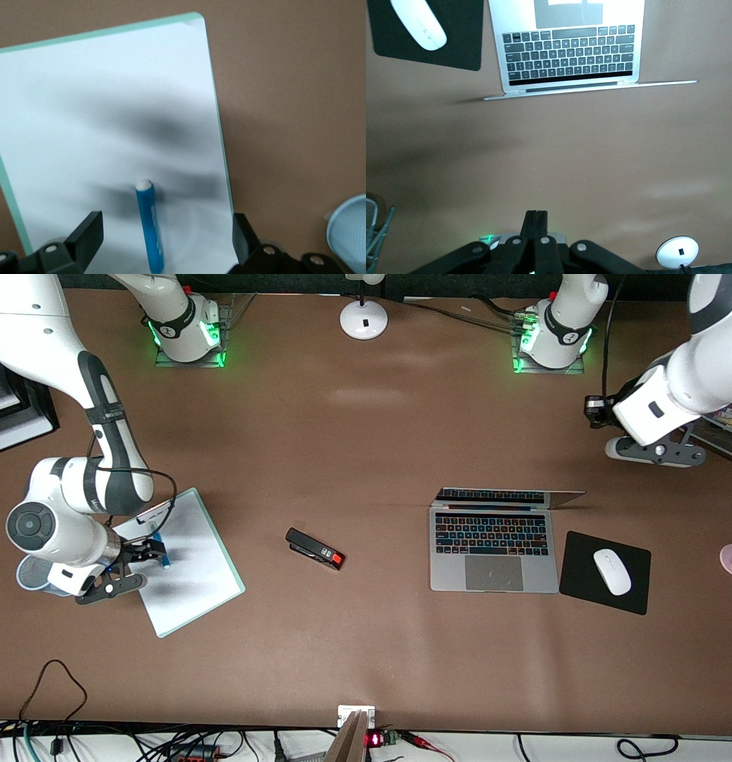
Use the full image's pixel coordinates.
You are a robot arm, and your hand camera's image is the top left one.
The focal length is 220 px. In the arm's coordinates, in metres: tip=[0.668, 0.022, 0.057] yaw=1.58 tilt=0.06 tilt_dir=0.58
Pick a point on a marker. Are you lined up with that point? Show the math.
Marker: pixel (150, 228)
Where the gripper would land: (171, 188)
Offset right in the picture ≈ -0.020 m
Offset up in the picture ≈ -0.038 m
Picture right, in the arm's axes = (cos(yaw), sin(yaw)) = (cos(1.58), sin(1.58)) = (-0.009, 1.000)
Picture up, in the arm's axes = (-sin(yaw), cos(yaw)) = (-1.000, -0.009)
Move = offset right × picture right + offset up × picture up = -0.020 × (-0.009, 1.000) + (-0.038) × (-1.000, -0.009) = (0.038, -0.020) m
New position = tip + move = (0.668, 0.022) + (0.038, -0.020) = (0.706, 0.002) m
Length of the move = √(0.038² + (-0.020)²) = 0.043 m
Lined up (within 0.02 m)? 0.043 ≥ 0.02, so no
